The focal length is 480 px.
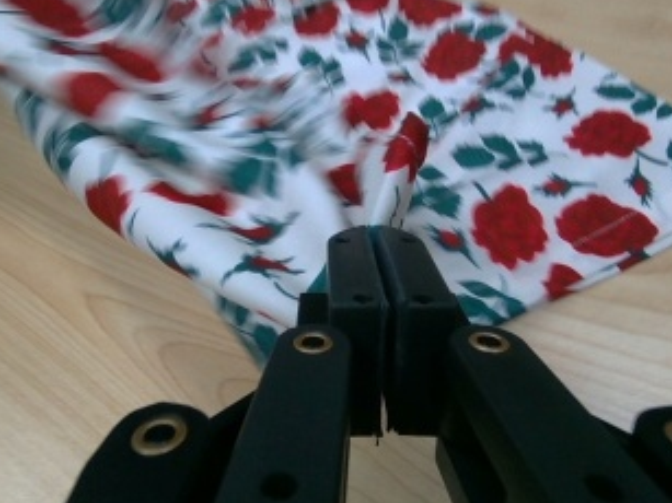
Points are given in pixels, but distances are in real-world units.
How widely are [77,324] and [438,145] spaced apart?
0.179 meters

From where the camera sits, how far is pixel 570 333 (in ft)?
0.564

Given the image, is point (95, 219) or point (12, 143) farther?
point (12, 143)

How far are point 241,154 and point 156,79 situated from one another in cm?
8.3

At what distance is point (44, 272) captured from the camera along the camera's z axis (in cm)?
21.2

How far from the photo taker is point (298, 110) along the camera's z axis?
252 millimetres

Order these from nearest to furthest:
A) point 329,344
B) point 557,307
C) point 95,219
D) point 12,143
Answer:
1. point 329,344
2. point 557,307
3. point 95,219
4. point 12,143

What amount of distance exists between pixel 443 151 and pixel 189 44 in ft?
0.568

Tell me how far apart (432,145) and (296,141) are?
6.7 centimetres

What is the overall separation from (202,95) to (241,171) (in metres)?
0.076

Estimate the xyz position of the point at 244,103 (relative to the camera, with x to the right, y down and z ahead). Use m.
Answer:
(-0.051, -0.081, 0.259)

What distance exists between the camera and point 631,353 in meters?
0.166

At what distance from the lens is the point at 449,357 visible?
0.072 metres

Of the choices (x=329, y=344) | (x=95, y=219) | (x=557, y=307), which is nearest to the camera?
(x=329, y=344)

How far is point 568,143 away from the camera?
0.740 feet

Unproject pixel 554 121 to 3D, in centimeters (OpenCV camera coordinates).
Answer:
(10.7, -6.4, 23.5)

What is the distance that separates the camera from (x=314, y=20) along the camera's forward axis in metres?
0.298

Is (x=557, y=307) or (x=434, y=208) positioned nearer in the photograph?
(x=557, y=307)

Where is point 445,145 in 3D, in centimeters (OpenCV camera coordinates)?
(5.2, -5.1, 22.8)

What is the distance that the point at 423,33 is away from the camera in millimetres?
280

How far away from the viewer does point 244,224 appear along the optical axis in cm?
19.9

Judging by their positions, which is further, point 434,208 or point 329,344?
point 434,208

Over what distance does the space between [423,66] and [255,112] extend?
0.098m
